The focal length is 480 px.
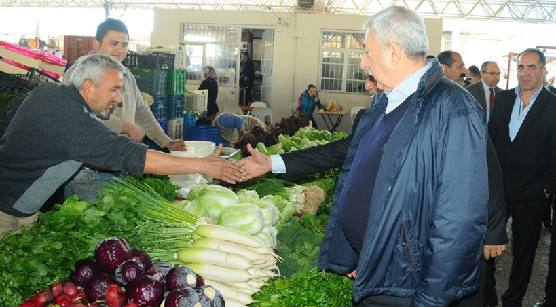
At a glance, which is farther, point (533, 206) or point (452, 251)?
point (533, 206)

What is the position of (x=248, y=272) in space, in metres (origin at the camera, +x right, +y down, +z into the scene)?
(-0.15, 0.58, 2.34)

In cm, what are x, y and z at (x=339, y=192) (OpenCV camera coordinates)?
(28, 18, 218)

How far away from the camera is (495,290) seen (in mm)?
4539

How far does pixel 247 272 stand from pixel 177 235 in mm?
435

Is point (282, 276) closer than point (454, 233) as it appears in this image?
No

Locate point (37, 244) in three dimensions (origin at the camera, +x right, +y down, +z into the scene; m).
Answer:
(-0.94, 0.36, 1.87)

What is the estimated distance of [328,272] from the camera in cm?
240

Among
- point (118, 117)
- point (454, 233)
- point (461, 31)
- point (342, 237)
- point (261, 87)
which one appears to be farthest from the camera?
point (461, 31)

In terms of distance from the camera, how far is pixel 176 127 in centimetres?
845

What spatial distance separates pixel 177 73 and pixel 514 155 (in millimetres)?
5848

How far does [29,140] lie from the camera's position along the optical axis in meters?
2.31

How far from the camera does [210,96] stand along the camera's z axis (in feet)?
38.7

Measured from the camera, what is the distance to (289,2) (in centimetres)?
1791

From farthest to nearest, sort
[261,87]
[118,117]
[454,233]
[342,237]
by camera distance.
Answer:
[261,87] > [118,117] > [342,237] > [454,233]

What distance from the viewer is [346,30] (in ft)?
46.6

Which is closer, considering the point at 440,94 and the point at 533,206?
the point at 440,94

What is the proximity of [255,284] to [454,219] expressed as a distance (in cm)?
108

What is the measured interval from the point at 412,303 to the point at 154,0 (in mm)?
17998

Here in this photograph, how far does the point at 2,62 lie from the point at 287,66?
9.35 m

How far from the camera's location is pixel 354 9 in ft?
54.6

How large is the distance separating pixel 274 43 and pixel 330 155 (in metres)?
12.3

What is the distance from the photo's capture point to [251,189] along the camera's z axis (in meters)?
3.71
